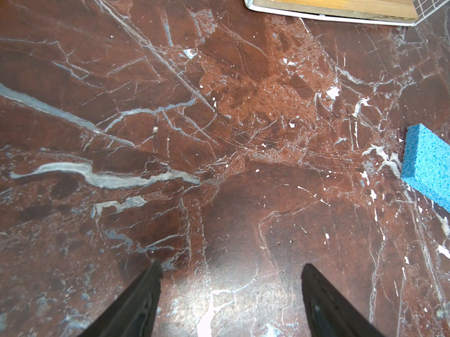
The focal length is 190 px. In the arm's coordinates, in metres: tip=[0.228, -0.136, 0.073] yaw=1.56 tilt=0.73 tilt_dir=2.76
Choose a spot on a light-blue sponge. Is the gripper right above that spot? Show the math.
Light-blue sponge: pixel (438, 172)
Spot straight below the gripper: (203, 250)
Offset right in the image ≈ 0.302 m
Offset up in the image ≈ 0.072 m
Image right, in the arm's axes = (cos(yaw), sin(yaw)) = (cos(1.56), sin(1.56)) = (0.011, 1.000)
Image up, in the arm's axes = (-sin(yaw), cos(yaw)) = (-1.000, 0.011)
Move = offset right × image right + offset up × image up = 0.302 × (0.011, 1.000) + 0.072 × (-1.000, 0.011) = (-0.069, 0.303) m
Target = tip + move = (0.228, -0.136) + (-0.069, 0.303) = (0.159, 0.167) m
Length of the move = √((-0.069)² + 0.303²) = 0.311 m
Lined up (within 0.02 m)? 0.311 ≥ 0.02, so no
